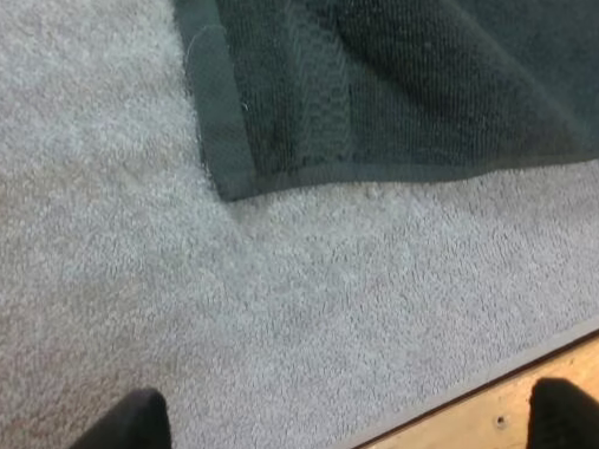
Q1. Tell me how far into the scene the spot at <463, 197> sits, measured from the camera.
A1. The camera is 34.4 cm from the spot at <463, 197>.

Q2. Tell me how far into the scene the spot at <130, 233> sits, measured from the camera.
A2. The camera is 29.8 cm from the spot at <130, 233>.

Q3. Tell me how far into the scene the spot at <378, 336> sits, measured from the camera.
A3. The camera is 32.7 cm from the spot at <378, 336>.

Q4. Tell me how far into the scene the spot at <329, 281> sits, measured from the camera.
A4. The camera is 32.2 cm from the spot at <329, 281>.

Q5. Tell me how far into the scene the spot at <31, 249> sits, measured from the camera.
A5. The camera is 28.6 cm from the spot at <31, 249>.

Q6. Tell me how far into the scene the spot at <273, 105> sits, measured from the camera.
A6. The camera is 31.2 cm from the spot at <273, 105>.

